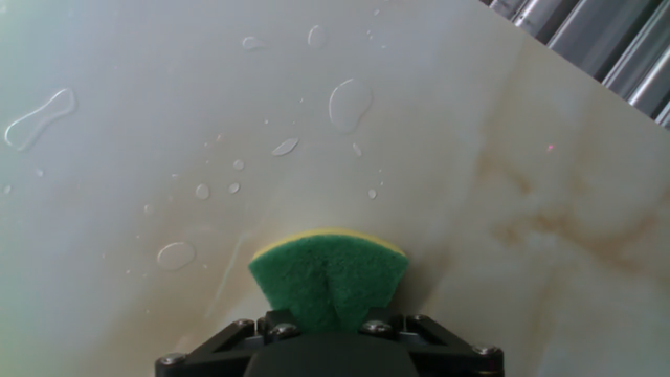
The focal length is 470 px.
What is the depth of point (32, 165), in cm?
25.2
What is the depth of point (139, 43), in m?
0.251
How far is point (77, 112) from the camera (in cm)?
25.2
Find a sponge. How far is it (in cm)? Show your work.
Location: (327, 272)
Edges: (257, 280), (399, 280)
Apparent size = 399 - 257 = 142 px
Physical size ≈ 5.5 cm
Depth = focal length × physical size / apparent size = 470 × 5.5 / 142 = 18.2 cm
